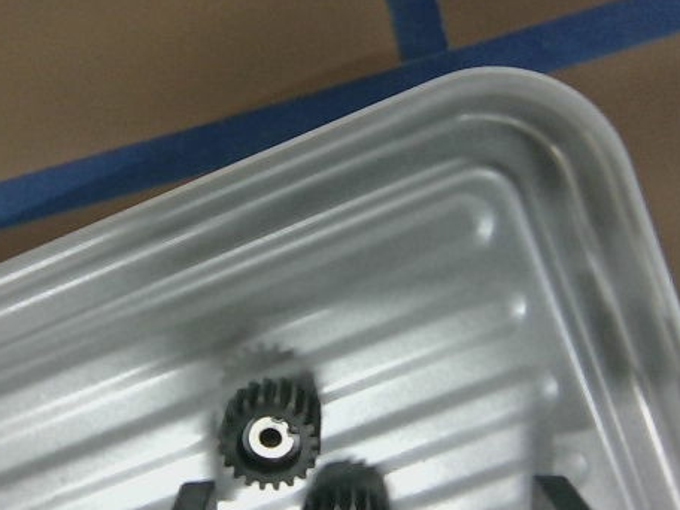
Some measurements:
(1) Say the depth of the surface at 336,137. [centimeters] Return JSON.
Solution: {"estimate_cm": 13.8}
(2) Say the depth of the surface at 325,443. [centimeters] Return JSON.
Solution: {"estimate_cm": 15.5}
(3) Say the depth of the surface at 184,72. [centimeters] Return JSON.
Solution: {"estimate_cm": 14.3}
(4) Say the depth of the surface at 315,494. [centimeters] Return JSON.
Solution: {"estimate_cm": 15.6}
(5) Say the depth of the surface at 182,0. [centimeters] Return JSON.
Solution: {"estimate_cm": 14.1}
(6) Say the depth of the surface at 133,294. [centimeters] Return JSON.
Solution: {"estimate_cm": 14.9}
